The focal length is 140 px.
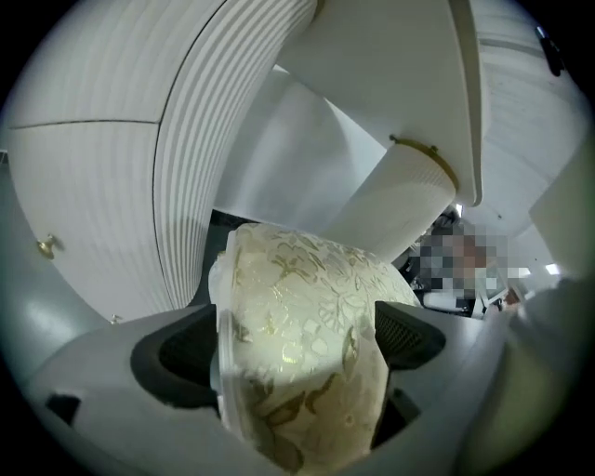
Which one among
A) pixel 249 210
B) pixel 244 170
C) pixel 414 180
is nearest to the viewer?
pixel 414 180

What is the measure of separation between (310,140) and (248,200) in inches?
15.53

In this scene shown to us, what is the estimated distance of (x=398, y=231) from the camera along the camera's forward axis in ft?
1.190

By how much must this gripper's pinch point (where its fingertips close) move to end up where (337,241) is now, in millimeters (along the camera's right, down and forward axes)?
(136, -33, 368)

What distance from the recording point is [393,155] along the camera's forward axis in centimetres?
34.8

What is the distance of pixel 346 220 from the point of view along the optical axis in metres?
0.463

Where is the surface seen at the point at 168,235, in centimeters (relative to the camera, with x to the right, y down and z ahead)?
(-18.2, 0.0, 15.8)

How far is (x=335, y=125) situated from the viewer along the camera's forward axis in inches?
19.90

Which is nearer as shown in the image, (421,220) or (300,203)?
(421,220)

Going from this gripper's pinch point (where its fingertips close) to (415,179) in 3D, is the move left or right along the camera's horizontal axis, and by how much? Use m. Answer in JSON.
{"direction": "right", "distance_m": 0.313}

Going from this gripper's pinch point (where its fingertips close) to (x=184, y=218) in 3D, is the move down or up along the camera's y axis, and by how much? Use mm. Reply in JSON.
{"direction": "up", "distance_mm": 80}

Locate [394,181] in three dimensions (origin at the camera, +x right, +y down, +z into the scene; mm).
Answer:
(280, -155, 339)

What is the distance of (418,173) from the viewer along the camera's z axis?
0.951ft

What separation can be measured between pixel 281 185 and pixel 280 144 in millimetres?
187

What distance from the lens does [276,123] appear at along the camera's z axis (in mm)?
453

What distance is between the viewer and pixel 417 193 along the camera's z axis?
0.304m

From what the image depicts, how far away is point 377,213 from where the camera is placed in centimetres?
38.0

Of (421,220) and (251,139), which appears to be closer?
(421,220)

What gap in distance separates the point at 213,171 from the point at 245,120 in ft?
1.291

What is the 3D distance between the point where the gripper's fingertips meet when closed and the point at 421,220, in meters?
0.435

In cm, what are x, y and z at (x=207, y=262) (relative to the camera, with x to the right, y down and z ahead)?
(-36.1, 11.0, 50.7)

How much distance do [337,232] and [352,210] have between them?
0.093 meters

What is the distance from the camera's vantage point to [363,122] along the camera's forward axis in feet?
1.373

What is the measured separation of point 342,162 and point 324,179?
4.97 inches

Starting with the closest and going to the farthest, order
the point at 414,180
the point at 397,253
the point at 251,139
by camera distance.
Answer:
the point at 414,180, the point at 397,253, the point at 251,139

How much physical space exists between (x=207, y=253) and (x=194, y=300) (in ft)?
0.710

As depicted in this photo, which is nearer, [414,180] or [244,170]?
[414,180]
